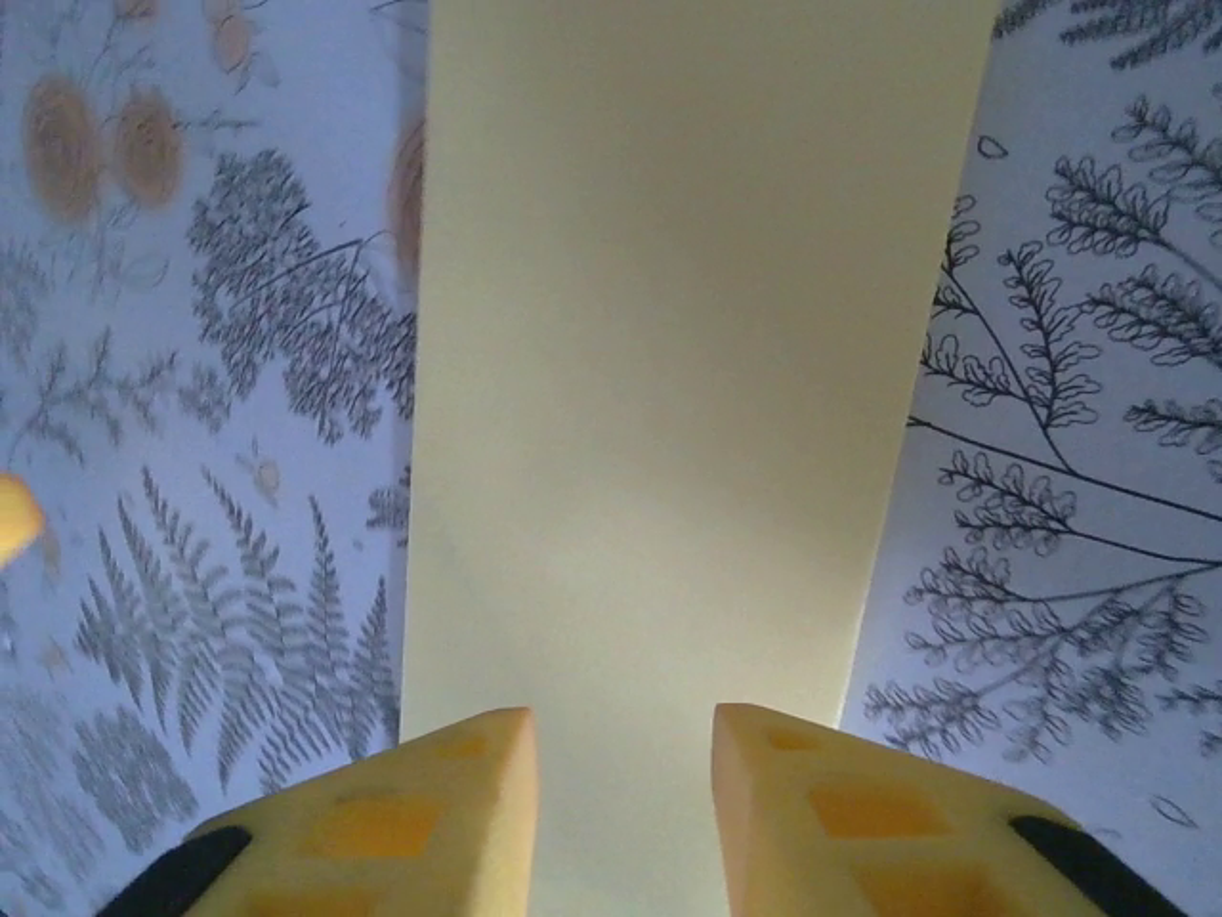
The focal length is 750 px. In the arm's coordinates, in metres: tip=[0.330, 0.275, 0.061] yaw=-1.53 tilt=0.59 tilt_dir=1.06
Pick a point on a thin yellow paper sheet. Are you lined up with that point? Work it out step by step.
Thin yellow paper sheet: pixel (690, 199)
Where the gripper would land: (751, 623)
Gap right in the picture ~ -0.010 m
Gap up in the picture ~ 0.073 m
Picture right, in the arm's axes = (cos(yaw), sin(yaw)) = (cos(-1.53), sin(-1.53)) = (0.041, -0.999)
Picture up, in the arm's axes = (-sin(yaw), cos(yaw)) = (0.999, 0.041)
Move = gap right * picture right + gap up * picture up = -0.010 * (0.041, -0.999) + 0.073 * (0.999, 0.041) = (0.073, 0.013) m
Goal = tip + move = (0.330, 0.275) + (0.073, 0.013) = (0.403, 0.288) m
Distance to move = sqrt(0.073**2 + 0.013**2) = 0.074 m
Lined up (within 0.02 m)? 0.074 >= 0.02, so no
